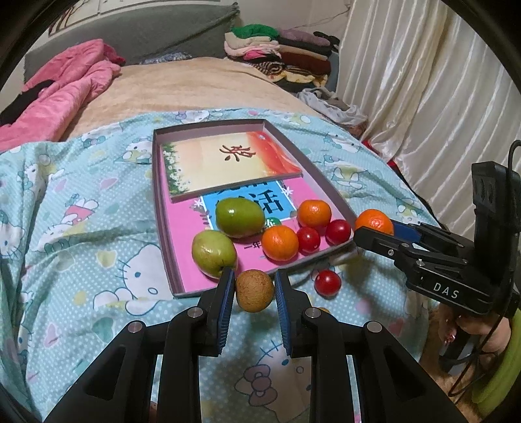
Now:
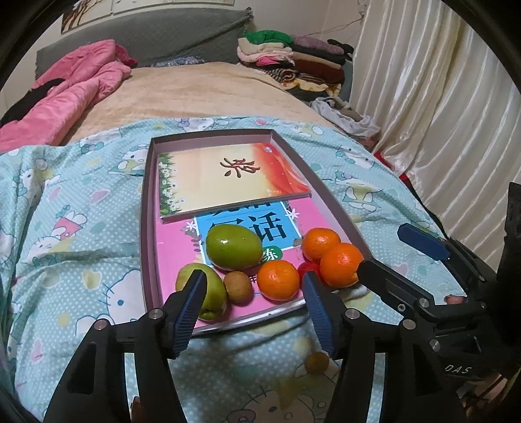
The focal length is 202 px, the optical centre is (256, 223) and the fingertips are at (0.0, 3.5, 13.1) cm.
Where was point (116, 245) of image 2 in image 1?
[131, 222]
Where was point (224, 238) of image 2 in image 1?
[231, 208]
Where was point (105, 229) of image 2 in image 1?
[120, 210]
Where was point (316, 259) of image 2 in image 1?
[310, 224]
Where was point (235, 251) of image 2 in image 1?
[242, 218]
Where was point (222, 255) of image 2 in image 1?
[230, 222]
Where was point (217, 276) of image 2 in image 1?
[227, 240]
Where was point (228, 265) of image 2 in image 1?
[235, 232]
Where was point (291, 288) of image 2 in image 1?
[292, 248]
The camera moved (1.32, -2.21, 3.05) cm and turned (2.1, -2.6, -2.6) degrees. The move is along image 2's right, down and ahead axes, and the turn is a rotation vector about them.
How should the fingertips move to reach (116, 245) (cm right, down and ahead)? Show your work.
In image 1: (131, 222)
Lens distortion: too large to triangulate
Depth by eye ≈ 17.1 cm
Right of the camera ≈ -14.5 cm
Down from the camera ≈ 2.3 cm
Offset = (right, down, depth) - fingertips = (-14.5, 2.3, 17.1) - (0.0, 3.5, 13.1) = (-14.5, -1.2, 4.0) cm
Would closing now pinch that exact spot? no
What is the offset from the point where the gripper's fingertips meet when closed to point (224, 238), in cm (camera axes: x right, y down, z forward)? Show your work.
In image 1: (231, 208)
Lens distortion: small
With the camera's turn undone = (231, 208) rotated by (-2.1, 2.6, 2.6) degrees = (241, 215)
Parallax in y = 215 - 238 = -23 px
Pixels from centre = 215 - 223 = -8 px
Depth = (focal length × move down - pixels from centre × move ahead) / parallax = (202 × (-2.21) - (-8) × 3.05) / (-23) = (-446.42 - (-24.4)) / (-23) = -422.02 / (-23) = 18.3 cm
Right of the camera = (x - centre x) × depth / focal length = (224 - 256) × 18.3 / 202 = -2.9 cm
Down from the camera = (y - centre y) × depth / focal length = (238 - 223) × 18.3 / 202 = 1.4 cm
Offset = (right, down, depth) - fingertips = (-2.9, 1.4, 18.3) - (0.0, 3.5, 13.1) = (-2.9, -2.1, 5.2) cm
Would closing now pinch that exact spot? no
